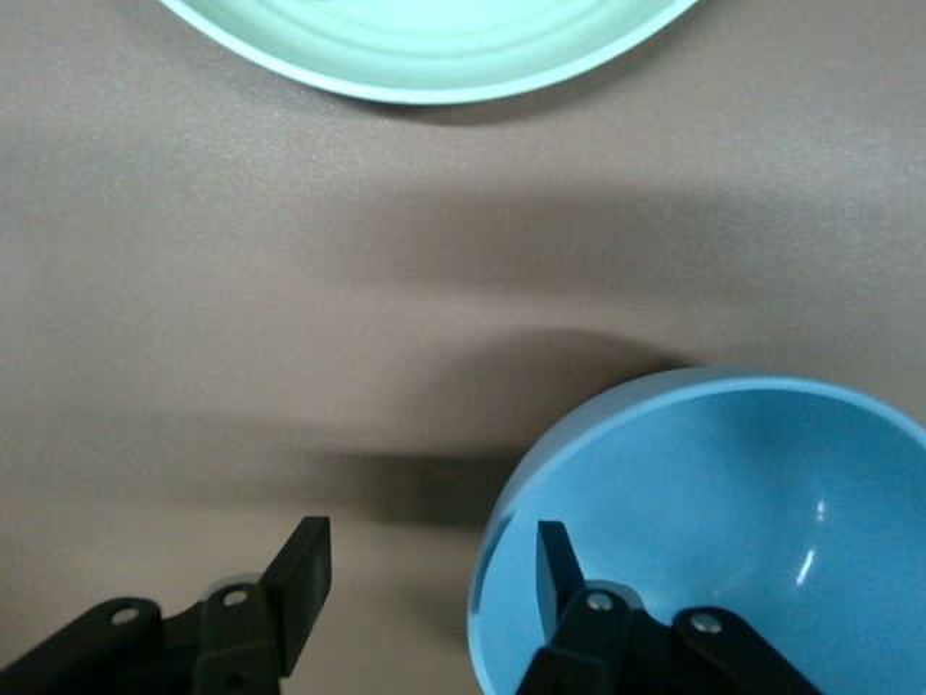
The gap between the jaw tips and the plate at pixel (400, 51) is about 145 mm.
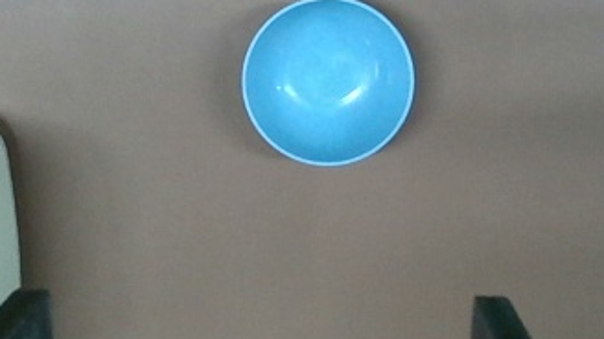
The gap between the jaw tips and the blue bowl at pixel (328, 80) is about 448 mm.
